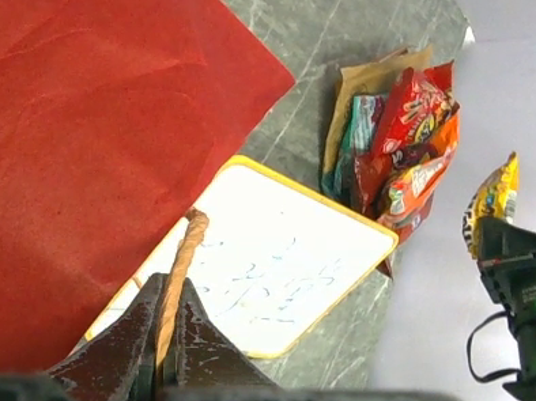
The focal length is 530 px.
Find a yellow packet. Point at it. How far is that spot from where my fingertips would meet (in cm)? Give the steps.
Where the fingertips would meet: at (199, 288), depth ≈ 14.9 cm
Yellow packet: at (497, 193), depth ≈ 57.0 cm
Ahead = object depth - fingertip depth = 57.0 - 14.9 = 42.1 cm
Right of the fingertips ≈ 32.5 cm
Down from the fingertips ≈ -4.9 cm
Total distance = √(ahead² + right² + down²) = √(42.1² + 32.5² + (-4.9)²) = 53.4 cm
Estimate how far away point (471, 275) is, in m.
0.874
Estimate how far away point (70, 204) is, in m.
0.161
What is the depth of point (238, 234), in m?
0.448
